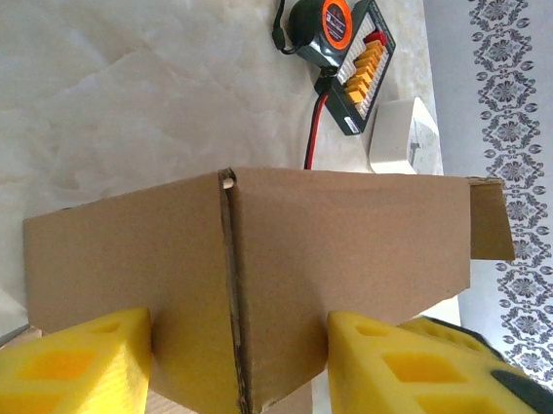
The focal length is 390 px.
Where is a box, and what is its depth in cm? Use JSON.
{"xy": [239, 258], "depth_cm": 7.7}
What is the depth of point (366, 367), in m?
0.07
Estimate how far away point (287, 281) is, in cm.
8.5
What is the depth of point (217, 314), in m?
0.08
